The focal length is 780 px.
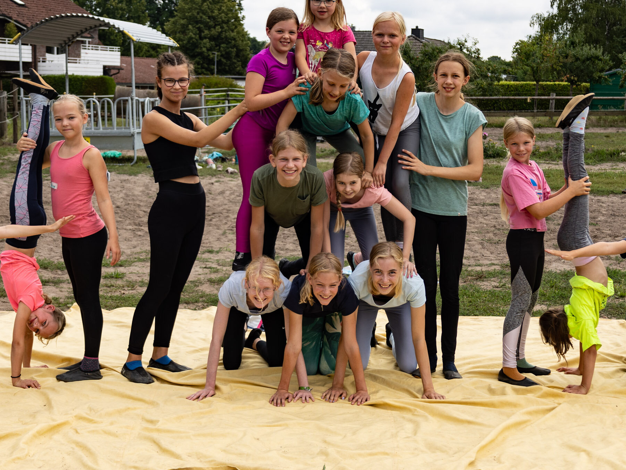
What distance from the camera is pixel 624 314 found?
657 cm

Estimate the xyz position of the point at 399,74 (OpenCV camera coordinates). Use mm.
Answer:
(520, -970, 4712)

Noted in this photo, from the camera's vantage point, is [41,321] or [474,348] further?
[474,348]

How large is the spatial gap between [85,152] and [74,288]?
0.82m

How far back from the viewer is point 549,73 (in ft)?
115

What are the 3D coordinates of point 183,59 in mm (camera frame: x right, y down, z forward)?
(-780, -1060, 4626)

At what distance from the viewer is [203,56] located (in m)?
50.7

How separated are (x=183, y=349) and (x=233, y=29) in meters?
48.4

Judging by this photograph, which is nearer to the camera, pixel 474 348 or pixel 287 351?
pixel 287 351

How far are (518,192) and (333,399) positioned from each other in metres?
1.65

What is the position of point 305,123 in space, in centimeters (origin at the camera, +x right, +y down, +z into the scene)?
(-4, -66, 462)

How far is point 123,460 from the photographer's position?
3665 millimetres

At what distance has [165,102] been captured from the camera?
15.1 feet

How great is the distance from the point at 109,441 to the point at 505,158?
14.4 meters

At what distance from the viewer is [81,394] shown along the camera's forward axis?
14.7 ft

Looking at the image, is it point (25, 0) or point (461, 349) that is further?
point (25, 0)

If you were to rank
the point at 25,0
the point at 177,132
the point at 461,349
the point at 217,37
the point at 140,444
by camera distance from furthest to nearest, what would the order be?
the point at 217,37 > the point at 25,0 > the point at 461,349 > the point at 177,132 > the point at 140,444

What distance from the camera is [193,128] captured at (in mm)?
4823

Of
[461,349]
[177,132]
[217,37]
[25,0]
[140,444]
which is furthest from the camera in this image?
[217,37]

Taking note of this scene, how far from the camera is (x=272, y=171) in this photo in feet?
14.7

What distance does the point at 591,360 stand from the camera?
4.73 metres

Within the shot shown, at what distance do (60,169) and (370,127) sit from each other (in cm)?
186

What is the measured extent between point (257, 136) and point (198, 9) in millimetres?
48680
